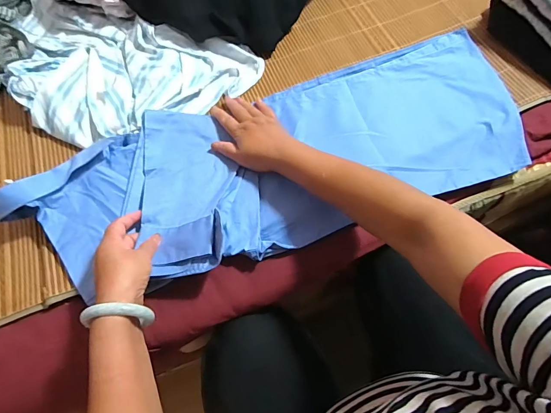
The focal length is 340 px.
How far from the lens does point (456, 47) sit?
595mm

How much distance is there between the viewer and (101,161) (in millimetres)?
544

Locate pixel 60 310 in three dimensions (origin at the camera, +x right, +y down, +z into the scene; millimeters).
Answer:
(-285, 139, 481)

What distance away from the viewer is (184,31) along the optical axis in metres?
0.620

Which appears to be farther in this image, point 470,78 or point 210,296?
point 470,78

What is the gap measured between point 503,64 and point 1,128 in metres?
0.867

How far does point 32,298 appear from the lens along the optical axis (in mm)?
486

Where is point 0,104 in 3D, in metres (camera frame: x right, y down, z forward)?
(-0.477, -0.178, 0.638)

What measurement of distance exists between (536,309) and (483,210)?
0.329m

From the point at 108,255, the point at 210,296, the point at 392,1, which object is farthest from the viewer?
the point at 392,1

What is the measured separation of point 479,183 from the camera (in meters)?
0.513

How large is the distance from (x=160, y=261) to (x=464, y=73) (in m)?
0.584

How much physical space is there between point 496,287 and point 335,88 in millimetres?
430

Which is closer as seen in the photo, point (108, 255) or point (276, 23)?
point (108, 255)

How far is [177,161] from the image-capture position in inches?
21.74

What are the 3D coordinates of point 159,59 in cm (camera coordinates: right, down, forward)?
(-19.7, -25.1, 60.4)

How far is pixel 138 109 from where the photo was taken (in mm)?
574

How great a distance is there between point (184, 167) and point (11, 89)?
0.317 meters

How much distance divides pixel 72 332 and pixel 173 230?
7.16 inches

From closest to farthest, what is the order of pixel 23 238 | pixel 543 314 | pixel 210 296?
pixel 543 314 → pixel 210 296 → pixel 23 238

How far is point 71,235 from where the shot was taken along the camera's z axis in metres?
0.509

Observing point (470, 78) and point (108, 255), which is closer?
point (108, 255)

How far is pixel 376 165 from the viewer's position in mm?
518
